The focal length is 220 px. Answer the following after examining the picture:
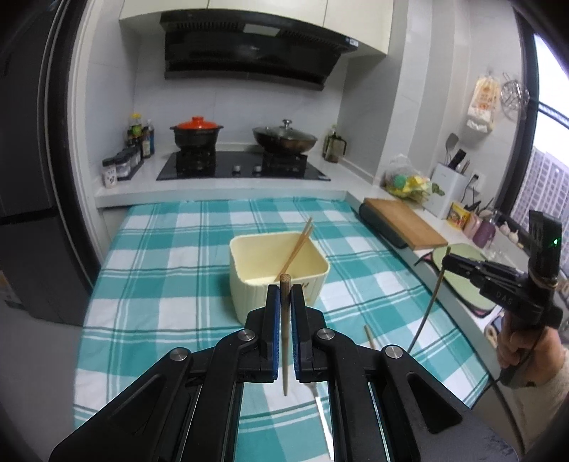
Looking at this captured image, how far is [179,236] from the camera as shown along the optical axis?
0.571m

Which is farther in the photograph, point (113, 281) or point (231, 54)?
point (231, 54)

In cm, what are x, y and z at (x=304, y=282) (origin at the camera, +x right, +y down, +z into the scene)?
(3.6, 7.7, 35.2)

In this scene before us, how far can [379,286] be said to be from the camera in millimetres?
523

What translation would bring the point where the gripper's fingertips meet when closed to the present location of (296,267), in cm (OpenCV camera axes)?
(2.8, 3.2, 33.0)

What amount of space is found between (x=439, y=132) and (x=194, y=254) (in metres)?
1.143

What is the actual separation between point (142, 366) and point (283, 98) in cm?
134.8

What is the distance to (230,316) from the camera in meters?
0.399

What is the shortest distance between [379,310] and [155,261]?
1.816 feet

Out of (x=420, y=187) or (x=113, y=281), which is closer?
(x=113, y=281)

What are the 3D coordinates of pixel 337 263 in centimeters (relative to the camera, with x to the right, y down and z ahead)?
(15.0, 7.7, 58.4)

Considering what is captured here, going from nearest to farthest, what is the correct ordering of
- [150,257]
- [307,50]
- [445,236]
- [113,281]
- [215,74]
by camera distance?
[113,281] < [150,257] < [445,236] < [307,50] < [215,74]

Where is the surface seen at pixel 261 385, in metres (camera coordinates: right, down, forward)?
(-0.034, 0.242, 0.295)

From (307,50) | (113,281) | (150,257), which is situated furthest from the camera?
(307,50)

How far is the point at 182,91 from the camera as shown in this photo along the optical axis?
913 millimetres

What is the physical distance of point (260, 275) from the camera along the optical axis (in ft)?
1.556

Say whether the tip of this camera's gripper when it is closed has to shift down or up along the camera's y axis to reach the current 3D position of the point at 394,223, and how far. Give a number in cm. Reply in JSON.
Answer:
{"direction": "up", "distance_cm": 7.5}

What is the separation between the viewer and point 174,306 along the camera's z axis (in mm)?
388

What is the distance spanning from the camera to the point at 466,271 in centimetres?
18.3

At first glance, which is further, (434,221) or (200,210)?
(434,221)

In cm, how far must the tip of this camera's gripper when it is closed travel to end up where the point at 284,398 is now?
26.8

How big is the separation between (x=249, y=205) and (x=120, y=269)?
1.566 ft

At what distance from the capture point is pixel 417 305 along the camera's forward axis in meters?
0.480

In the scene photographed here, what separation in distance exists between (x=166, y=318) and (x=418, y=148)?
1238mm

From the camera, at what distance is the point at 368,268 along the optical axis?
577 mm

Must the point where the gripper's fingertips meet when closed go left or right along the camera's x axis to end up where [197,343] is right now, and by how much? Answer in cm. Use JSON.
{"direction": "left", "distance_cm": 15.0}

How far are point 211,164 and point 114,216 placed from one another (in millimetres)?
476
